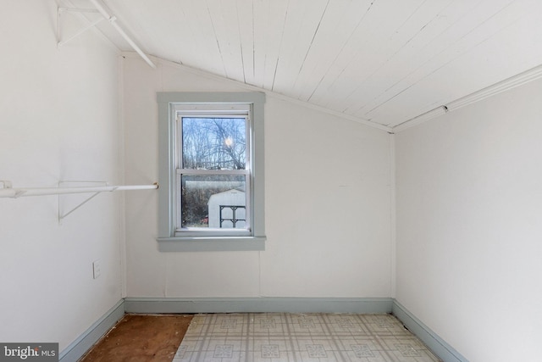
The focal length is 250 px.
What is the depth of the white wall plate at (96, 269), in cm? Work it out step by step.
Edge pixels: (95, 260), (96, 278)
True size ≈ 12.8 cm
Apparent size = √((96 − 95)² + (278 − 260)²) = 18 px
Depth = focal length × true size ÷ apparent size = 250 × 12.8 ÷ 18 = 177.8 cm
